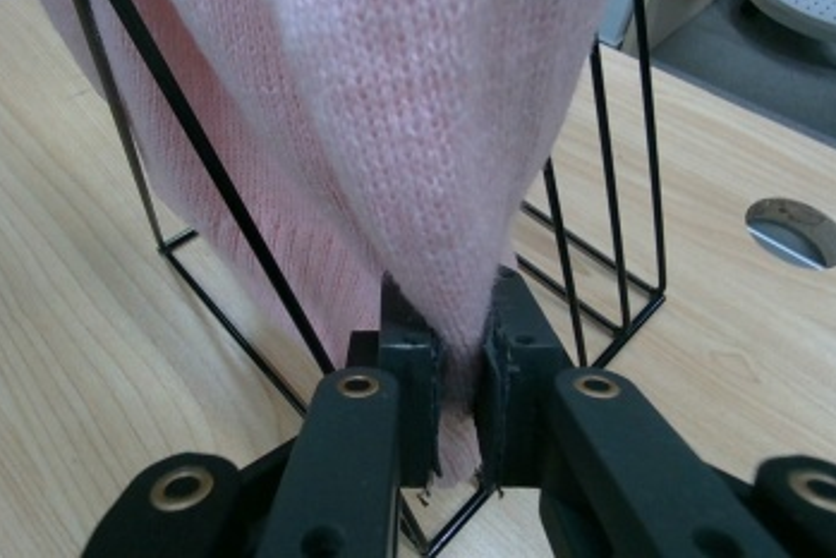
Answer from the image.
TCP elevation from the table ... 11 cm
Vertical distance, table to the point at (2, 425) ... 0 cm
